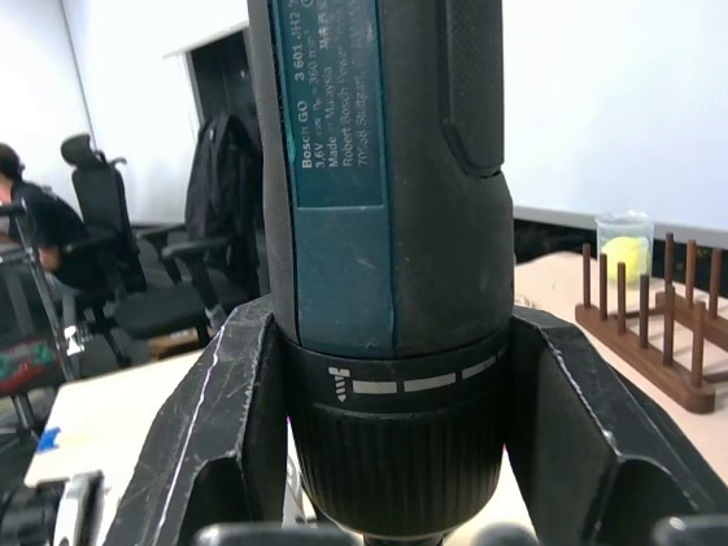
What distance is the spot at (391, 188) from the camera at? A rough figure will do. -> 7 cm
Quick one: depth of the spot at (376, 310)? A rough figure will do. -> 7 cm
Of the spot at (714, 200) and the spot at (380, 86), which one is farther from the camera? -> the spot at (714, 200)
So is the spot at (501, 222) further from the camera than 16 cm, would you say? -> no
Distance of the spot at (450, 244) from camera < 4.6 cm? -> no
Find the depth of the spot at (382, 225). A rough figure will do. -> 7 cm
Measure the spot at (376, 310) to the spot at (714, 200), straight line. A rough figure will do. -> 91 cm
I need the actual distance from the spot at (450, 244) to the spot at (382, 225), not the on-screen one. A rough figure will do. -> 1 cm
